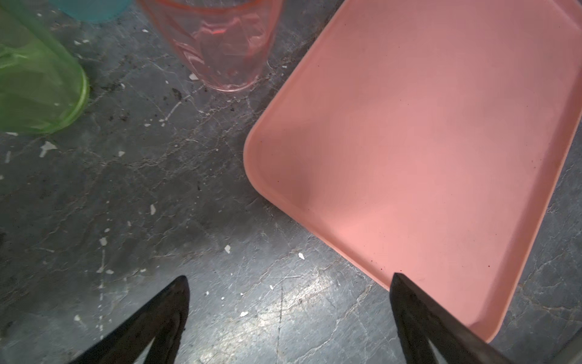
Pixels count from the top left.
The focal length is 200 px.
Suppose the photo fades out column by column, beginning on the right. Is the short green tumbler at (53, 73) gone before the middle of the picture?
No
Would you need to subtract from the short green tumbler at (53, 73)'s x-coordinate to reach the centre's x?
No
